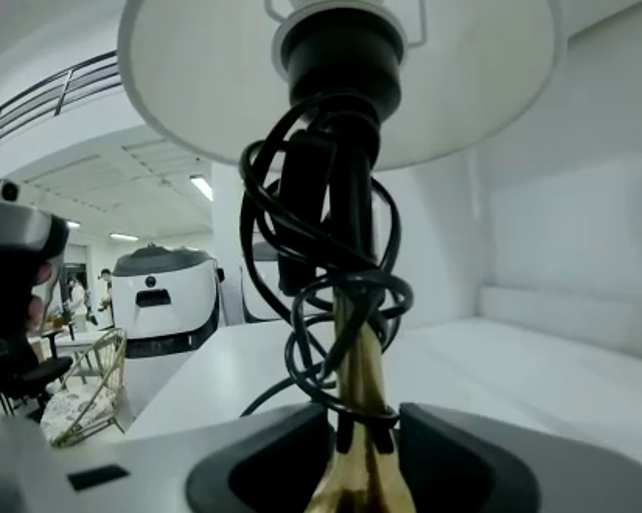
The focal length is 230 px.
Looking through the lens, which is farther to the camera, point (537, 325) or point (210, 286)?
point (210, 286)

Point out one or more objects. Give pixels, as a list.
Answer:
- black cord (316, 235)
- gold stem (356, 437)

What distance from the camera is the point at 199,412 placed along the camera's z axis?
0.708 ft

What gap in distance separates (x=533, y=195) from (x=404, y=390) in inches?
15.49

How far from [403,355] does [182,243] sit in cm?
519.1

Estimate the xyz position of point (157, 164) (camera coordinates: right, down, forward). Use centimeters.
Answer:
(-219.5, -127.4, 284.1)

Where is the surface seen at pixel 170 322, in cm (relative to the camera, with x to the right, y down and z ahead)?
(-70.2, 28.4, 97.8)

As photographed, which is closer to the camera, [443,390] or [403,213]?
[443,390]

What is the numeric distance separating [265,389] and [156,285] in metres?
0.99

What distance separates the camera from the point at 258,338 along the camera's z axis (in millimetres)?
483

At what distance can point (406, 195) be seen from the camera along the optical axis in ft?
1.31

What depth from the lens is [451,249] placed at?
412mm

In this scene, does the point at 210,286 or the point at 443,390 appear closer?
the point at 443,390

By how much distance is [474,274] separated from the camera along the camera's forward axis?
420mm

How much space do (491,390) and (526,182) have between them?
36.7cm

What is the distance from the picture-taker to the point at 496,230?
398mm

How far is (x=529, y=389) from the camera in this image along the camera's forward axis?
16.1 cm

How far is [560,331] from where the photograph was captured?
0.785 ft
